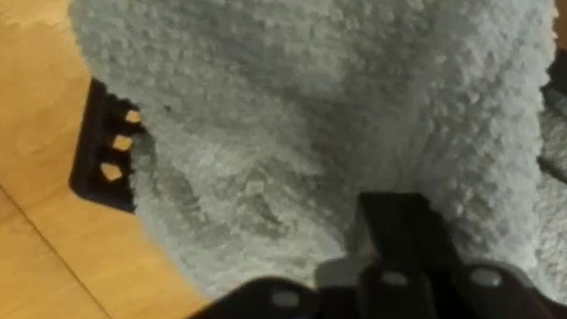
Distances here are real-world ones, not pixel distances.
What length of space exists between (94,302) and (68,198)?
62mm

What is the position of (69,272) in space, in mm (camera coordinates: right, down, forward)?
(-107, 56, 387)

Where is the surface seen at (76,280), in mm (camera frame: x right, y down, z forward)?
(-104, 60, 389)

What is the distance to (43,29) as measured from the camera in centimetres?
32.6

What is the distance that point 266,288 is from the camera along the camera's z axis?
121mm

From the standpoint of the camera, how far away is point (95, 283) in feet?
1.28

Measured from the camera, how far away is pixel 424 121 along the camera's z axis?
154mm

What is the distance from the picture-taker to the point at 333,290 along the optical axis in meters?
0.13

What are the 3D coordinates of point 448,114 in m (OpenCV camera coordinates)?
(0.031, -0.009, 0.151)

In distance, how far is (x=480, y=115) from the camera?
0.15 meters

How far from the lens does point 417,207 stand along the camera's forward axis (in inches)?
6.19

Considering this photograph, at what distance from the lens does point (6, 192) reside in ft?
1.20

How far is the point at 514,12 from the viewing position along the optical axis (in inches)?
5.66
